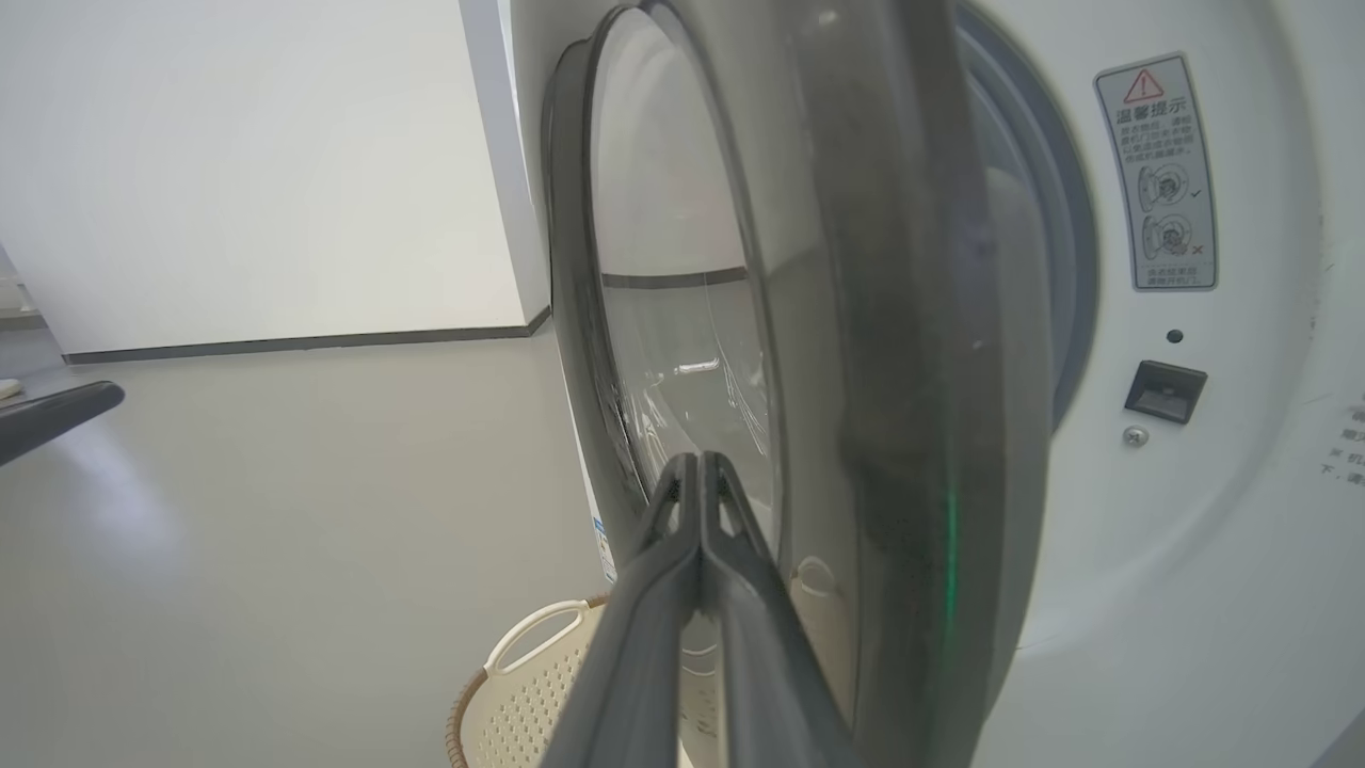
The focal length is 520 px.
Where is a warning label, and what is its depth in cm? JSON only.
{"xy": [1144, 89], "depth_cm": 16.1}
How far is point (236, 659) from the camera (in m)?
0.626
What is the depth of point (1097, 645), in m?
0.217
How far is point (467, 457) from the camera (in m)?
1.017
